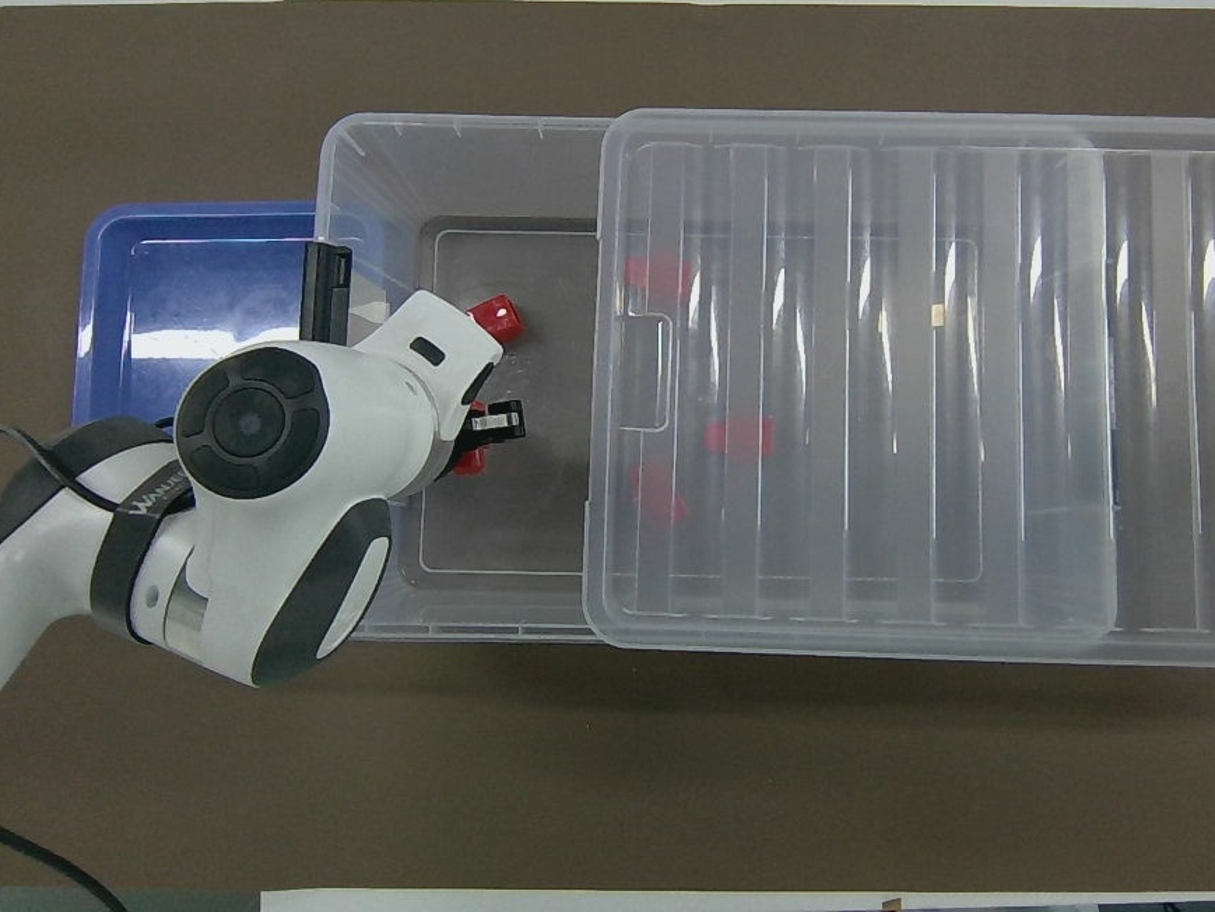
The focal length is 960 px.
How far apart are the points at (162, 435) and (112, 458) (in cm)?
3.3
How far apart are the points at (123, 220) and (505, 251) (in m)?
0.34
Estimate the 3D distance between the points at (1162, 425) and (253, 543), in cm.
58.7
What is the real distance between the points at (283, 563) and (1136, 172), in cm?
62.3
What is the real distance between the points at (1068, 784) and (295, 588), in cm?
66.7
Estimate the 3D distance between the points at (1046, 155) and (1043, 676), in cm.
44.0
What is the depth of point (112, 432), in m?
0.49
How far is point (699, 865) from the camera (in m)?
0.81
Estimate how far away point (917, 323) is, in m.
0.68
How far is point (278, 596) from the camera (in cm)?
46.0
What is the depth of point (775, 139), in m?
0.70
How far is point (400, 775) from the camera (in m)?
0.82
